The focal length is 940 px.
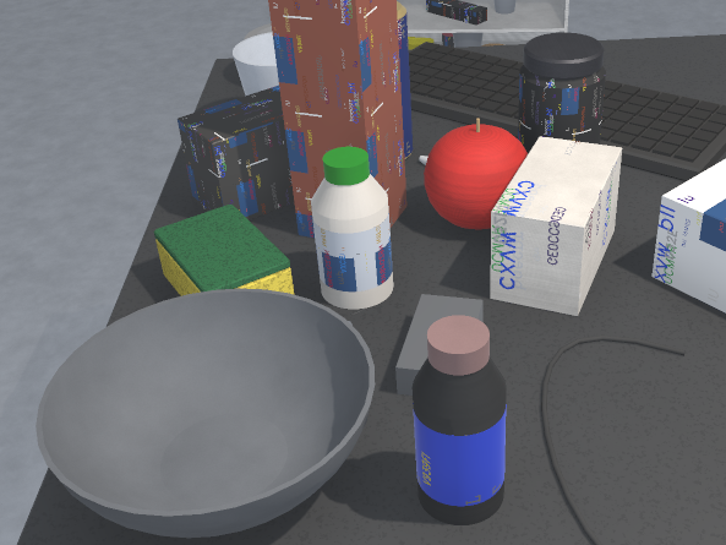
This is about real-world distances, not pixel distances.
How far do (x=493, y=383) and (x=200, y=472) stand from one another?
18.3 cm

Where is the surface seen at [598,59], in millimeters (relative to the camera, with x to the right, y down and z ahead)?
(172, -156, 685)

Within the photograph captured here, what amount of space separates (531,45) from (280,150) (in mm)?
211

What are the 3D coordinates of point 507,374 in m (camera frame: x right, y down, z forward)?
(0.091, 0.064, 0.589)

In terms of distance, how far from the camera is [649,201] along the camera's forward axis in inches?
29.41

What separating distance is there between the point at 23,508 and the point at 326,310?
3.843 ft

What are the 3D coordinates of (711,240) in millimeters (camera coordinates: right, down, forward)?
(227, -21, 606)

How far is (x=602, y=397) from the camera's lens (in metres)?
0.565

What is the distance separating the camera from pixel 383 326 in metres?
0.638

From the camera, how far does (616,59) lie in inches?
38.83

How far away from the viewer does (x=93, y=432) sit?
53.7 cm

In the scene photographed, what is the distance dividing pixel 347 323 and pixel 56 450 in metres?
0.171

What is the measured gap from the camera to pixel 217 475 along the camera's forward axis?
0.531m

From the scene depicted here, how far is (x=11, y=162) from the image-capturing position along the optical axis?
2581mm

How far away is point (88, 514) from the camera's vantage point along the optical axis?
1.704 feet

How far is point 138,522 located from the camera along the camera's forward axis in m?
0.447

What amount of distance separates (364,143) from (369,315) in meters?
0.122
